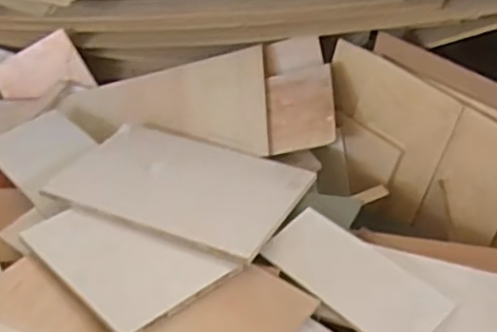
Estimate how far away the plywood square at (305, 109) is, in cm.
161.2
